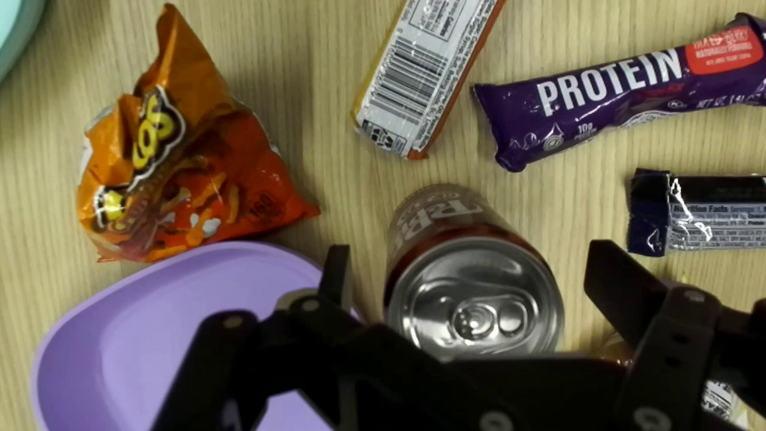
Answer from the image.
Looking through the camera, the barcode is about 19.4 centimetres away.
For the barcode, the width is 2.5 centimetres.
Depth-wise, of the purple plate and the dark red Dr Pepper can, the nearer is the dark red Dr Pepper can.
The range from the camera to the purple protein bar is 19.5 centimetres.
